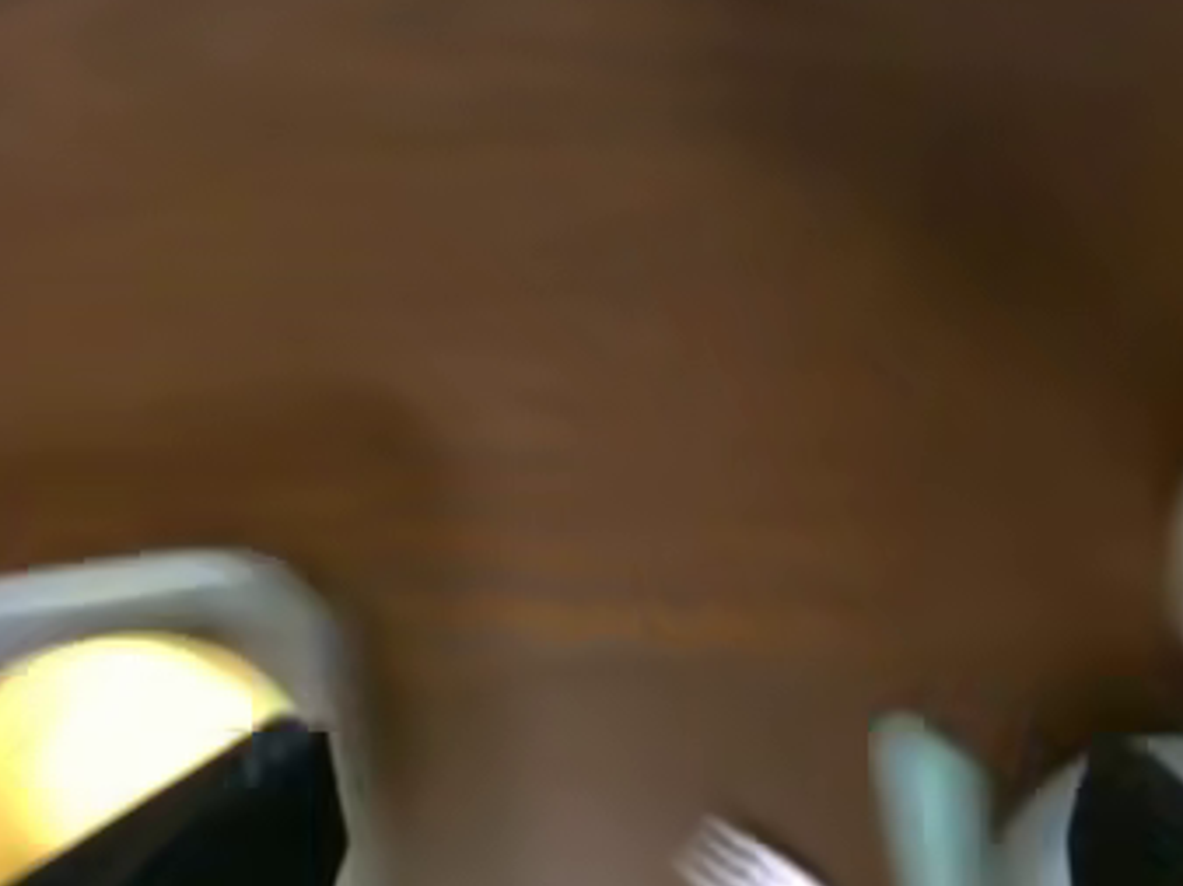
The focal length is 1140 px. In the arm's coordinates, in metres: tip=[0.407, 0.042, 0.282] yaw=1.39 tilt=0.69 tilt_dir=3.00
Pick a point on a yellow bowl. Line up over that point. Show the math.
Yellow bowl: at (106, 712)
Where the gripper would land: (717, 737)
Offset right in the picture ≈ -0.194 m
Offset up in the picture ≈ 0.005 m
Picture right, in the arm's axes = (cos(yaw), sin(yaw)) = (cos(1.39), sin(1.39)) = (0.180, 0.984)
Picture up, in the arm's axes = (-sin(yaw), cos(yaw)) = (-0.984, 0.180)
Move = offset right · picture right + offset up · picture up = -0.194 · (0.180, 0.984) + 0.005 · (-0.984, 0.180) = (-0.040, -0.190) m
New position = tip + move = (0.407, 0.042) + (-0.040, -0.190) = (0.367, -0.148) m
Distance to move = √((-0.040)² + (-0.190)²) = 0.194 m
Lined up before moving (within 0.02 m)? 0.194 ≥ 0.02, so no
